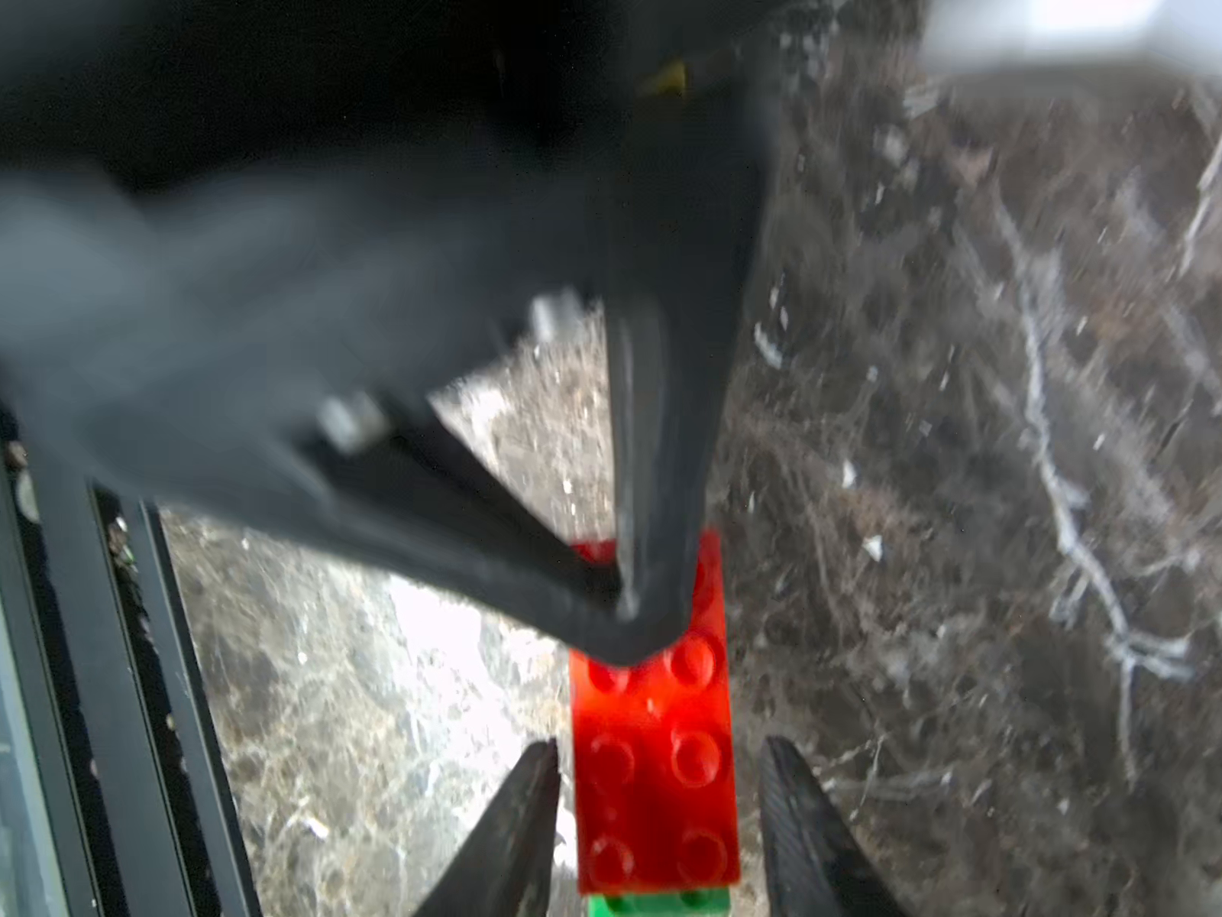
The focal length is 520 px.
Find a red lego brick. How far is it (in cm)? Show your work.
Location: (650, 714)
Opposite edges: (573, 718), (730, 708)
Apparent size = sqrt((730 - 573)^2 + (718 - 708)^2) = 157 px
Real size: about 3.0 cm
Distance = focal length * real size / apparent size = 520 * 3.0 / 157 = 9.9 cm
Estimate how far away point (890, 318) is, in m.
0.214
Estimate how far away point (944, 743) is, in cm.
19.3
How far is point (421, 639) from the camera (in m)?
0.193
